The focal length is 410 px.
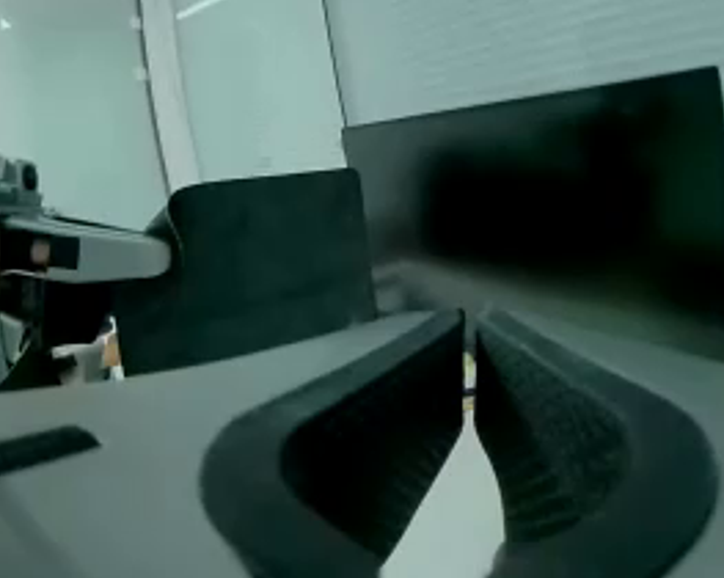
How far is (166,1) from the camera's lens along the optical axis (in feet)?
5.98

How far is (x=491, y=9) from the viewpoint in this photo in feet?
1.71

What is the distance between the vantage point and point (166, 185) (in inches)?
109.05

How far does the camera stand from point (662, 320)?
1.196ft

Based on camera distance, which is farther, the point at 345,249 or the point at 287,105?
the point at 287,105

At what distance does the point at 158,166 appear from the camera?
2.72 m

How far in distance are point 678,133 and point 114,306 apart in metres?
0.45

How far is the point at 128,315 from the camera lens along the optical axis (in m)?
0.28

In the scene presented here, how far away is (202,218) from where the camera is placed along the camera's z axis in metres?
0.28

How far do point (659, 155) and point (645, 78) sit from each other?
0.239ft

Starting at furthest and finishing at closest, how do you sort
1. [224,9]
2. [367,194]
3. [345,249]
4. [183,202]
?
[224,9] > [367,194] > [345,249] > [183,202]

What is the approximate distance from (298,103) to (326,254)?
0.86 meters

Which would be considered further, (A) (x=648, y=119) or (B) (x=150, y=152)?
(B) (x=150, y=152)

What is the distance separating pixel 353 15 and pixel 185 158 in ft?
5.52

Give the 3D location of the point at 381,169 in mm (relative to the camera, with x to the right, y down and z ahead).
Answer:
(27, -186, 654)

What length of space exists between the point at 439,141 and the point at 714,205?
1.146 ft

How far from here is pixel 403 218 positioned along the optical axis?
653 mm

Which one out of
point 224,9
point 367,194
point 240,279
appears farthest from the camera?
point 224,9

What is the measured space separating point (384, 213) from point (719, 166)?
20.02 inches

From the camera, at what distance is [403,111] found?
768 millimetres

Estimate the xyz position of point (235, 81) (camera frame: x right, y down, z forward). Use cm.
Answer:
(-47.0, -67.3, 133.6)

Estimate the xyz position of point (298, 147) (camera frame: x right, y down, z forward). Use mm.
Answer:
(-186, -376, 1131)

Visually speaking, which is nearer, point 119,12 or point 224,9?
point 224,9
